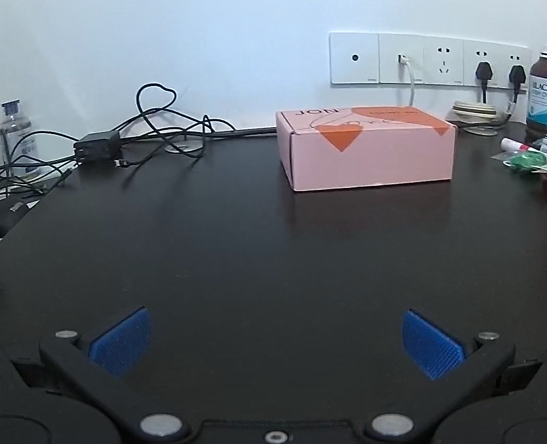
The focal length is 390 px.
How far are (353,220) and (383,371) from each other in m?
0.164

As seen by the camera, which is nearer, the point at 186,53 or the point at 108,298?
the point at 108,298

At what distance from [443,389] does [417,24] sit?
69.4cm

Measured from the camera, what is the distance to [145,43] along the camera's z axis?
59.0cm

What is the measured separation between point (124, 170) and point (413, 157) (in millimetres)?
348

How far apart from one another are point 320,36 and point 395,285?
51.4 centimetres

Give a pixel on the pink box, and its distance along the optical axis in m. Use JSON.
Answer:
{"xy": [366, 150], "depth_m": 0.366}

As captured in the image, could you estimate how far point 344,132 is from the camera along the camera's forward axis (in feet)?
1.169

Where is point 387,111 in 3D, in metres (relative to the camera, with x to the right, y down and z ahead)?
(0.132, -0.128, 0.432)

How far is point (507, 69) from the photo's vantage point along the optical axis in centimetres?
63.6

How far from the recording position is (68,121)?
2.062 feet

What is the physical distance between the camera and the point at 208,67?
616 millimetres

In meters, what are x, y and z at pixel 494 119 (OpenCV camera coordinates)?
(0.397, -0.184, 0.613)

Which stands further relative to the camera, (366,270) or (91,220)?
(91,220)

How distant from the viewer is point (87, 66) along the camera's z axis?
23.37 inches

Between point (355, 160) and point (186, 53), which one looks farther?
point (186, 53)

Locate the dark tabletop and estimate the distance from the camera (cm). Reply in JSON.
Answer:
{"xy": [276, 242], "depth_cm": 29.0}

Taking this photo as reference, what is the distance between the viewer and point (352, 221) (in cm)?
31.4

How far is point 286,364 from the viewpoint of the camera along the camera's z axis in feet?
0.586
